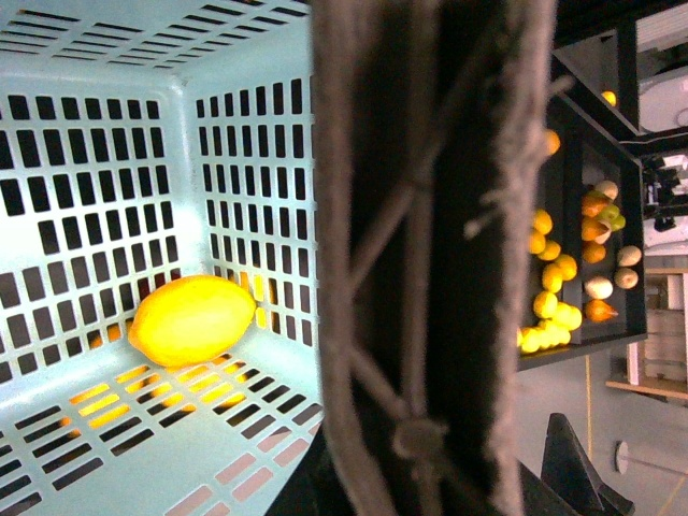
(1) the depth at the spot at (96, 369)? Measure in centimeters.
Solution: 30.1 centimeters
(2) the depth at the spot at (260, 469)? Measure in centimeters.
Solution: 23.4 centimeters
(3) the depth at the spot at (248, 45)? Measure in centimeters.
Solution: 25.0 centimeters
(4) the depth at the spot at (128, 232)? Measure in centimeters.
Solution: 30.0 centimeters
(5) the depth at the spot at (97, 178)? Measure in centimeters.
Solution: 27.9 centimeters
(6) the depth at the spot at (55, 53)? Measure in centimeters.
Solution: 23.3 centimeters
